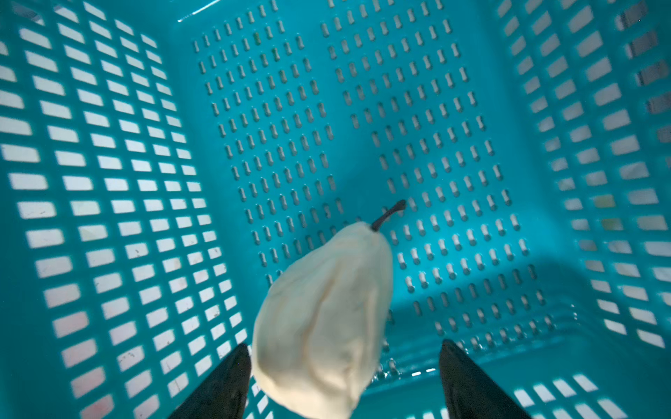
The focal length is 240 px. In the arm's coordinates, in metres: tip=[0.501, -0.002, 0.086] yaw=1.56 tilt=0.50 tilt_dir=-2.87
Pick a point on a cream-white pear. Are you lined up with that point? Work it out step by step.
Cream-white pear: at (323, 318)
Spot straight below the gripper: (338, 351)
Error right in the image ≈ -0.006 m
Error up in the image ≈ 0.011 m
Image right, in the arm's axes = (cos(yaw), sin(yaw)) = (cos(1.56), sin(1.56)) = (0.011, 1.000)
Image up, in the arm's axes = (-sin(yaw), cos(yaw)) = (-1.000, 0.011)
Move = error right · image right + error up · image up = -0.006 · (0.011, 1.000) + 0.011 · (-1.000, 0.011) = (-0.011, -0.006) m
New position = tip + move = (0.501, -0.002) + (-0.011, -0.006) = (0.490, -0.008) m
Length of the move = √((-0.011)² + (-0.006)²) = 0.013 m
Lined up (within 0.02 m)? 0.013 < 0.02, so yes
